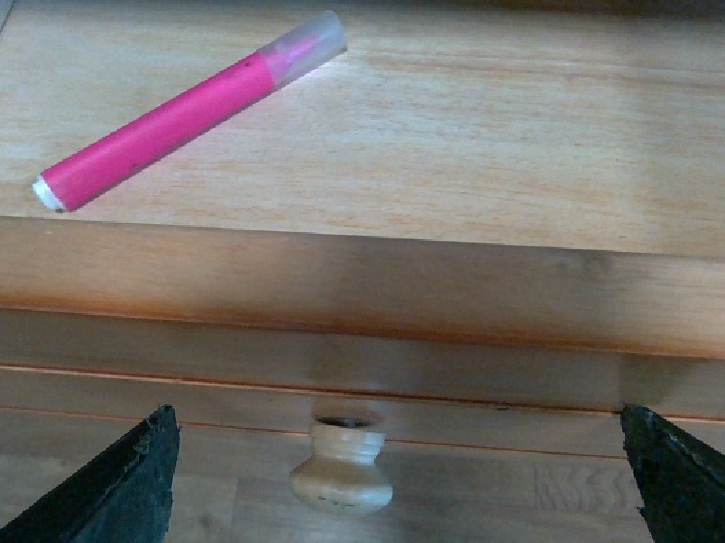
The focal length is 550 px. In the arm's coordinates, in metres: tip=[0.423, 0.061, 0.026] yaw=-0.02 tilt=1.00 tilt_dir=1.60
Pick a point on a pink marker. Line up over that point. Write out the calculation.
Pink marker: at (134, 146)
Going straight down, the gripper lands at: (388, 538)
Offset right in the image: about -0.087 m
Offset up in the image: about 0.107 m
Image right, in the arm's axes = (cos(yaw), sin(yaw)) = (cos(-0.02), sin(-0.02)) = (1.000, -0.020)
Image up, in the arm's axes = (-sin(yaw), cos(yaw)) = (0.020, 1.000)
Move = offset right * image right + offset up * image up = -0.087 * (1.000, -0.020) + 0.107 * (0.020, 1.000) = (-0.085, 0.109) m
Target = tip + move = (0.423, 0.061) + (-0.085, 0.109) = (0.338, 0.170) m
Distance to move = sqrt((-0.085)^2 + 0.109^2) = 0.138 m
Lined up before moving (within 0.02 m)? 0.138 >= 0.02, so no
